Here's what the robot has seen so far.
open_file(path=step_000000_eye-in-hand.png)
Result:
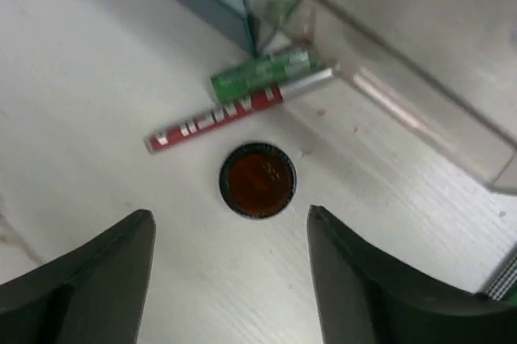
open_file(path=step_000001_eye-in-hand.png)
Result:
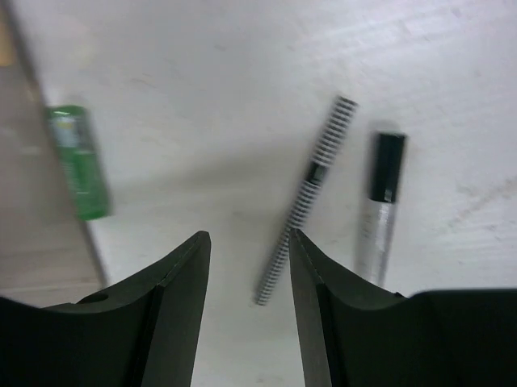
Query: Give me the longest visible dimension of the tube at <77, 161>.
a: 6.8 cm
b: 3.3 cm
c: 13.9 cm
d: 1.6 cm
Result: a
